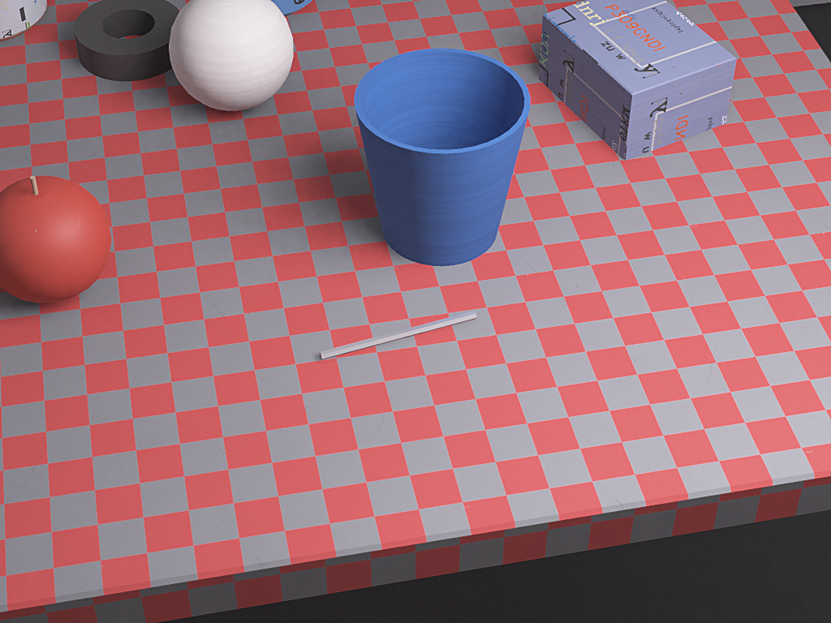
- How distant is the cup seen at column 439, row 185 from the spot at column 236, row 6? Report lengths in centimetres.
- Roughly 18.7 centimeters
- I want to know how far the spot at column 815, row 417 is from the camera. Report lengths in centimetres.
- Roughly 76.7 centimeters
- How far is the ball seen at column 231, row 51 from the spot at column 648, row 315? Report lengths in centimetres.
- Roughly 27.6 centimeters
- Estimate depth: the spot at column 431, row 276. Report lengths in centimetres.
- Roughly 83.9 centimeters
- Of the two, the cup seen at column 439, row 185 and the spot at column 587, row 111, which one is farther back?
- The spot at column 587, row 111
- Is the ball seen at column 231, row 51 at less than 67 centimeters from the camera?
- No
